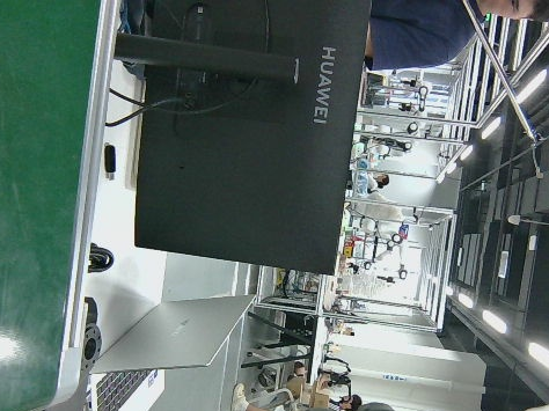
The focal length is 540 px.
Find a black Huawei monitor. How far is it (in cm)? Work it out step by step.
Location: (253, 127)
Endpoints: (142, 109), (351, 138)
Size in the image = √((351 − 142)² + (138 − 109)²) = 211 px
Physical size ≈ 31.4 cm
Depth = focal length × physical size ÷ size in the image = 540 × 31.4 ÷ 211 = 80.4 cm
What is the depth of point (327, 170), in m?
0.791
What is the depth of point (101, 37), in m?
0.350
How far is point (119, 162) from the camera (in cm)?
83.2
